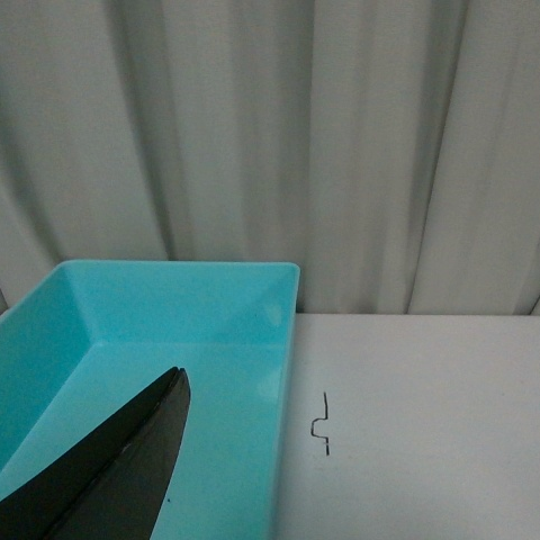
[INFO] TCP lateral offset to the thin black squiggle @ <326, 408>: left 4 mm
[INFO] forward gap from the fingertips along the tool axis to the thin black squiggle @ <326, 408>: 229 mm
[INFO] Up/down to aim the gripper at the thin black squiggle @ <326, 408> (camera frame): down
